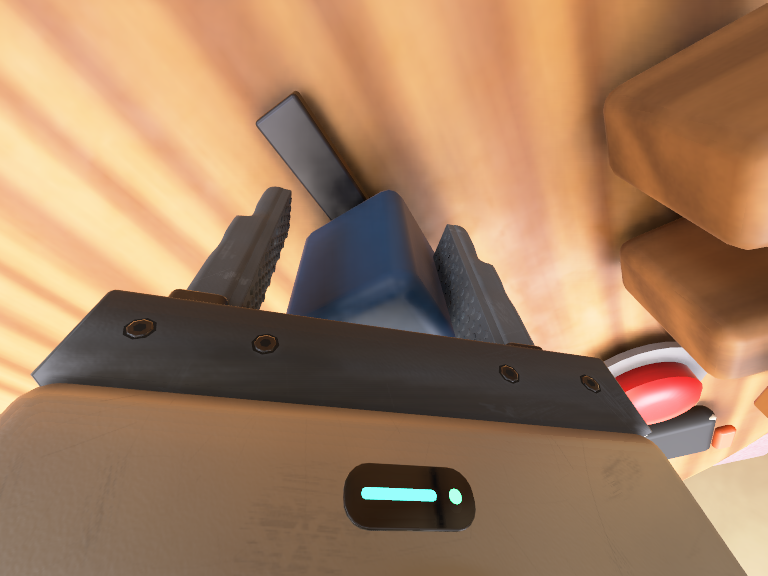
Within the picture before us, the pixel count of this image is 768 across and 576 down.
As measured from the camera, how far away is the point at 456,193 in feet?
0.588

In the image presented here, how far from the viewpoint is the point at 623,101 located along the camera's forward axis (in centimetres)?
12.9

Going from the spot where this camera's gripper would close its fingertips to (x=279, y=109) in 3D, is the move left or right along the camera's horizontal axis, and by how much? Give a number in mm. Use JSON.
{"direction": "left", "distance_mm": 39}

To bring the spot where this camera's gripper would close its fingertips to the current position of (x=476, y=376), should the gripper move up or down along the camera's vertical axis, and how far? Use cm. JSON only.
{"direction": "down", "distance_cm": 4.8}

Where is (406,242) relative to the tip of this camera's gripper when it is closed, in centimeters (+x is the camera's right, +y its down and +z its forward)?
(1.6, 1.2, -2.6)

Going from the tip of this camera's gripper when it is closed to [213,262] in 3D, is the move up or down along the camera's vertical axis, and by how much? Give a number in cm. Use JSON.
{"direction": "down", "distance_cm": 2.2}

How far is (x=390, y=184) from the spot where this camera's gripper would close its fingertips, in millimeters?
38

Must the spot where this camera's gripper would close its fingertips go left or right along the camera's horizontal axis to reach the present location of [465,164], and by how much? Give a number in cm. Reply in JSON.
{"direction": "right", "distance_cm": 5.1}

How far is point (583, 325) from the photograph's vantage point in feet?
0.844

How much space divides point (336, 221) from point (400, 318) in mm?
74

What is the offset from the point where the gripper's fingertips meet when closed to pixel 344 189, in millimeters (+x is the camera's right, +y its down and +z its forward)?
(-13, -22, 15)

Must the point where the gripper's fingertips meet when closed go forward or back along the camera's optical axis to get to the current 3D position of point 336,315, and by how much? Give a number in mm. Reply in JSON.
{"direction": "back", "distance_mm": 36}

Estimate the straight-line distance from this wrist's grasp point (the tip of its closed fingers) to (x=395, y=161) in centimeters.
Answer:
4.3

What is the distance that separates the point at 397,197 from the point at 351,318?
0.232ft

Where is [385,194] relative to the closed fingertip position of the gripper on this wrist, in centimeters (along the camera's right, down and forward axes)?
(0.8, -1.6, 0.5)

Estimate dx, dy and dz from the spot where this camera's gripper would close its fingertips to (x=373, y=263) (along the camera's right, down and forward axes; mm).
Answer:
(3, 20, -33)

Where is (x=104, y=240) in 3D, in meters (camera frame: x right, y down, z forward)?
(-0.166, -0.028, 0.188)

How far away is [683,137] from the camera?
0.343 feet

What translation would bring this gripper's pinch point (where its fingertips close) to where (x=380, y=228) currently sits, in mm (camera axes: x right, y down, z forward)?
(6, 4, -17)

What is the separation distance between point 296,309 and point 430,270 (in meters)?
0.060
